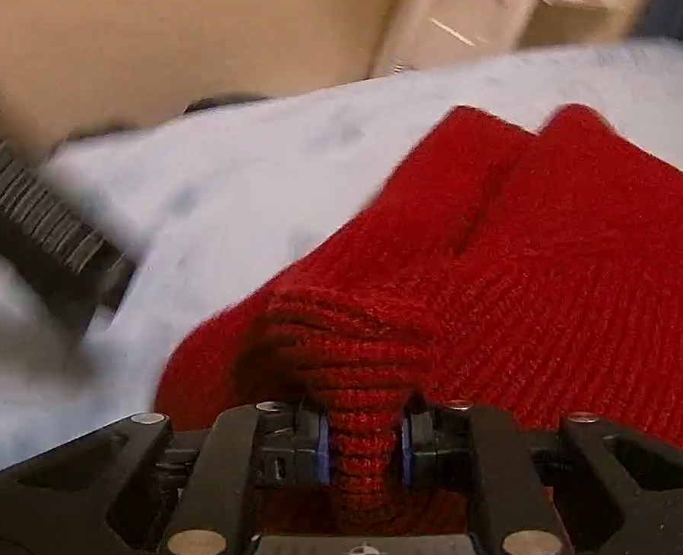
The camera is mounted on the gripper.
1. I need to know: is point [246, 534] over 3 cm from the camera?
Yes
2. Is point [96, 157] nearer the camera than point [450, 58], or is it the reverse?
point [96, 157]
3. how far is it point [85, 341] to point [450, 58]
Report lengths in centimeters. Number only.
98.0
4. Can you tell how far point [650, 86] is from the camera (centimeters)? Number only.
69.6
